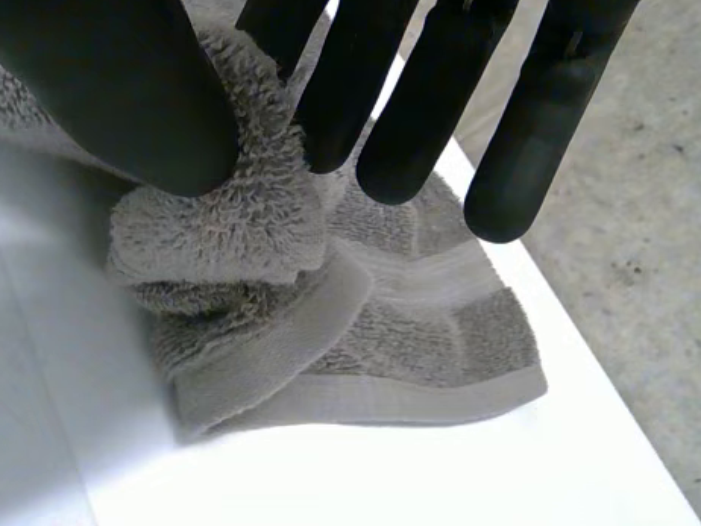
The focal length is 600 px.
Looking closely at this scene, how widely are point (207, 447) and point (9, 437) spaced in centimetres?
5.9

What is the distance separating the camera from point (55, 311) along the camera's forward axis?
172 millimetres

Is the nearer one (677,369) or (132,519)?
(132,519)

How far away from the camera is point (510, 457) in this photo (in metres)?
0.335

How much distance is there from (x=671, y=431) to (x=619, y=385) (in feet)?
0.184

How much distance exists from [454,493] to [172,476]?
14.5cm

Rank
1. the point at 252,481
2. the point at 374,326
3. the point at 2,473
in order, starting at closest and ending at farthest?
the point at 2,473 < the point at 252,481 < the point at 374,326

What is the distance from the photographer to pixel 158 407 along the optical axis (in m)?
0.182

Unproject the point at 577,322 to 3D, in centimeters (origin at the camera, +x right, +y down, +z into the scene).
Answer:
(22.4, 5.8, 61.2)

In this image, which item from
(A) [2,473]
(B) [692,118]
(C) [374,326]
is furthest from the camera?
(B) [692,118]

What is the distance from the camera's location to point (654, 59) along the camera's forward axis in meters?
0.559

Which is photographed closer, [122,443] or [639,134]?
[122,443]

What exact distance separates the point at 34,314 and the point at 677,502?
22.09 inches

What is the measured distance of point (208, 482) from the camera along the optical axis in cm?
18.3

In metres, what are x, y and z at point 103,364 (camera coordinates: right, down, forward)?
(-0.073, 0.030, 0.175)

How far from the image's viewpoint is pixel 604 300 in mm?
599

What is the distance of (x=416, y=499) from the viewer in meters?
0.253

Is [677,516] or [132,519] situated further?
[677,516]

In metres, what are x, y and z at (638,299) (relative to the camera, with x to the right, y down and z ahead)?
(0.271, 0.034, 0.584)

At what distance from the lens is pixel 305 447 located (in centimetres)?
21.9

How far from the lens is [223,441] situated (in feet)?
0.636

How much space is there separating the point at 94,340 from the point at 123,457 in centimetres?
3.5

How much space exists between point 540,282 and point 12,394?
52.0 centimetres
